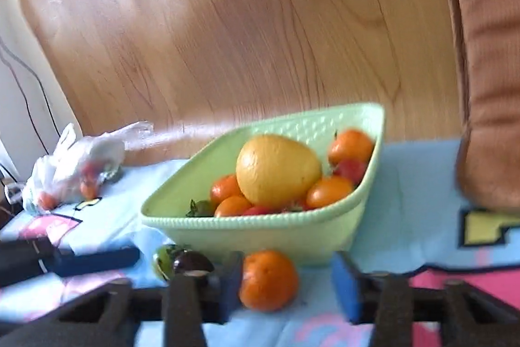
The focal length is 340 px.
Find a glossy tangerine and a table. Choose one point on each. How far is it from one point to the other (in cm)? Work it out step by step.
Glossy tangerine: at (269, 287), depth ~ 18.1 cm
Table: at (415, 196), depth ~ 24.8 cm
Offset in the image plane ~ 11.6 cm
Depth offset = 24.8 - 18.1 = 6.7 cm
Distance = sqrt(offset in the image plane**2 + depth offset**2) = sqrt(11.6**2 + 6.7**2) = 13.4 cm
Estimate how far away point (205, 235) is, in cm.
21.0
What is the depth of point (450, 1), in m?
0.262
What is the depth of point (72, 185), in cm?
48.9
